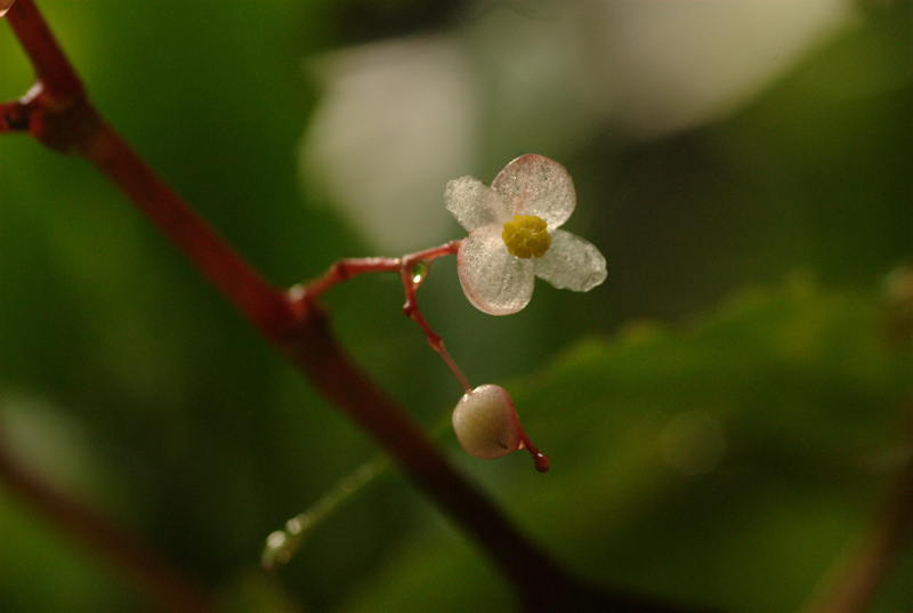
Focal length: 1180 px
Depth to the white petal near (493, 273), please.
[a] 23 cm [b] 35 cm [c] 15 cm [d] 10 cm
d
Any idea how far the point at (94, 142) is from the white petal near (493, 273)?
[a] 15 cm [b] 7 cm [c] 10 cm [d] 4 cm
d
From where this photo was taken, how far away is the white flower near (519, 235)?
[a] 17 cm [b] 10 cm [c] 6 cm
b
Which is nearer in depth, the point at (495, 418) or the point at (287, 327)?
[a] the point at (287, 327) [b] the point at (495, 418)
b
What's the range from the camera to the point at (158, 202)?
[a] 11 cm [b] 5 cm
a
